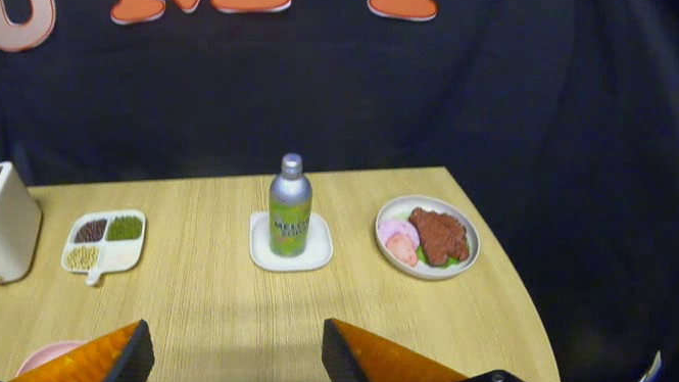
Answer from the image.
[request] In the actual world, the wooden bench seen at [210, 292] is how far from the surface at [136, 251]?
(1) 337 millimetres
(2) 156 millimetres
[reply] 2
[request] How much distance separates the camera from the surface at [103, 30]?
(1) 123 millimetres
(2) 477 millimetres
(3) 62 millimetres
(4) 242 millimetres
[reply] 2
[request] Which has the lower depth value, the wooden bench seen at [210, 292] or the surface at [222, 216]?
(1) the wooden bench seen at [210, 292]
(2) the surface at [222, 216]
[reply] 1
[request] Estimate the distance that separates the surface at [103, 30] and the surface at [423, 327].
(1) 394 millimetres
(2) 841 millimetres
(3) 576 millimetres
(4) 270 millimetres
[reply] 2
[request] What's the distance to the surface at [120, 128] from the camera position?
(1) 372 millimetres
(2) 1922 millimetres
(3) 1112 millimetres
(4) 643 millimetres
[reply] 4
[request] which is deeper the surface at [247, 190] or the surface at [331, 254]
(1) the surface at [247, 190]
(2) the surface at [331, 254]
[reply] 1
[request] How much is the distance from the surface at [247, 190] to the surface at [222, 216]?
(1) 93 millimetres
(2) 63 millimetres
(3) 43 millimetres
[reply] 1
